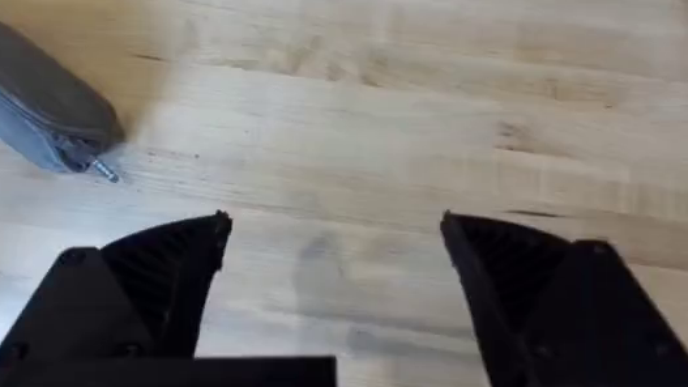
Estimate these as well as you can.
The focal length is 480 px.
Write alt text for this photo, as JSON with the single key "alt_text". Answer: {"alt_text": "Two black gripper fingers over a pale wooden surface, with a grey zippered pouch at the upper left."}
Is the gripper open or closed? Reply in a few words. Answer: It's open.
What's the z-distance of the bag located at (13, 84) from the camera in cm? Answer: 37.8
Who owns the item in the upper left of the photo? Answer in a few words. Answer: Can't tell from the photo.
